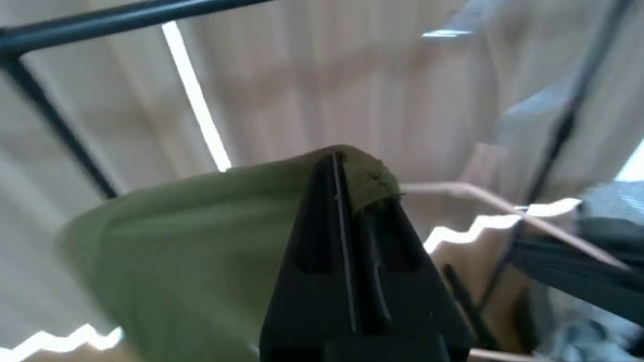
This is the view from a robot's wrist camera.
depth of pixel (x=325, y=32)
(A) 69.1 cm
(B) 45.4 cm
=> (A) 69.1 cm
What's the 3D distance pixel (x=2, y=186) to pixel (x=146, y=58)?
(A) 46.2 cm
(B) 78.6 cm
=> (A) 46.2 cm
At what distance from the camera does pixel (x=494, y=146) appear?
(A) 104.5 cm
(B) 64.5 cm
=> (A) 104.5 cm
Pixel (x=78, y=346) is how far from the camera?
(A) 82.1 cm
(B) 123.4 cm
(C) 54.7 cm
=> (B) 123.4 cm
